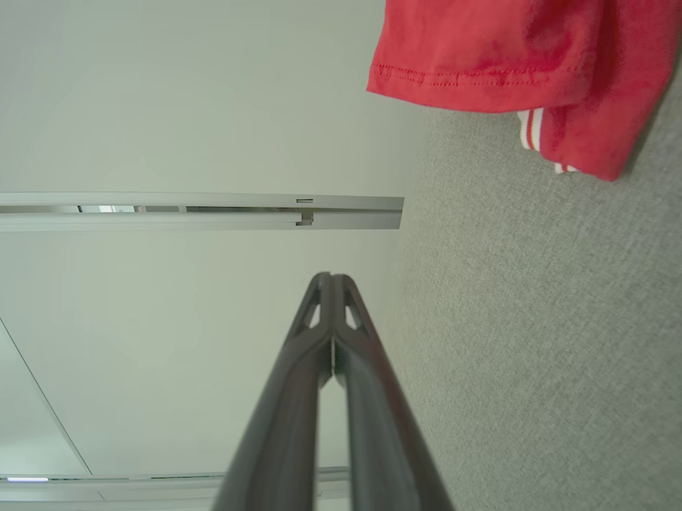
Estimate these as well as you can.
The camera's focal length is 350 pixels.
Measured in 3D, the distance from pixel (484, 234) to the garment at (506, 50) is 12.0 centimeters.
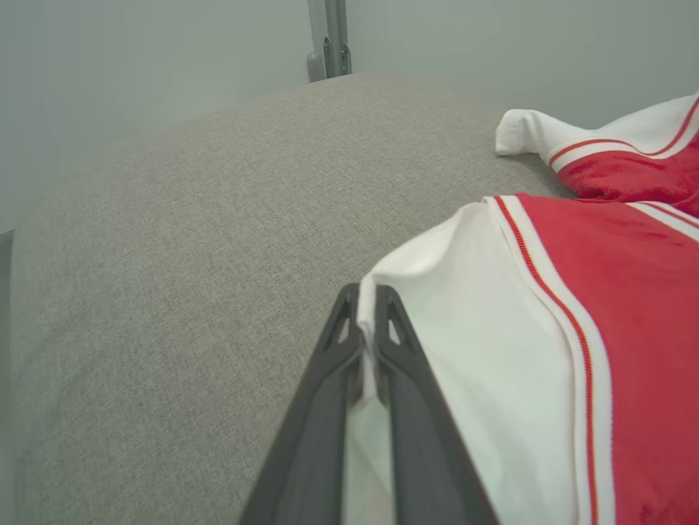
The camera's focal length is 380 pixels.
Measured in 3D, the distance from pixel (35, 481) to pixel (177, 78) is 84.7 centimeters.
